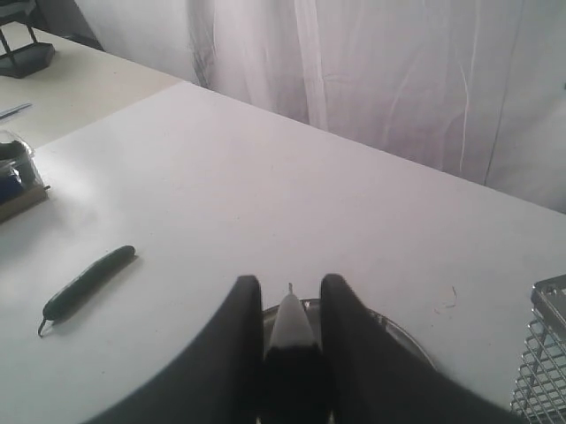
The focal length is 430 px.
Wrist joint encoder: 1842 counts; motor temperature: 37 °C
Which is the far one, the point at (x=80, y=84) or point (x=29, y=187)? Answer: The point at (x=80, y=84) is farther.
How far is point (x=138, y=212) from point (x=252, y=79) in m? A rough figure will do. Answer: ~0.55 metres
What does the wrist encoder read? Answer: The wrist joint encoder reads 1842 counts.
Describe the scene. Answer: A dark gripper reaches over a white tabletop, with a round, dark-rimmed object partly hidden behind it. A long green vegetable lies to the left, and a metal mesh container is at the right edge. Pale, translucent sheeting hangs behind the table.
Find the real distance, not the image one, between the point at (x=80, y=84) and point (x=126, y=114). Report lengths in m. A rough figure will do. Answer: roughly 0.33 metres
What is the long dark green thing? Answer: It looks like a cucumber.
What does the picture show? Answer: A wrist camera view of a black gripper over a white table with a green vegetable and a metal mesh container.
